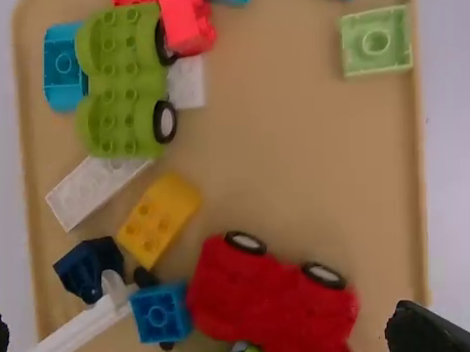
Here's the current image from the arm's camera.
[INFO] required lateral move for the green wheeled block at (120, 83): left
[INFO] approach-axis distance from the gripper tips to the white block at (96, 190): 17.6 cm
[INFO] viewer distance to the yellow block at (160, 219): 25.4 cm
[INFO] the red wheeled block at (270, 303) left/right of gripper: right
[INFO] the green wheeled block at (120, 83) approach depth from the jaw tips: 18.2 cm
[INFO] gripper-frame up/down to the green wheeled block at (120, 83): 1.6 cm up
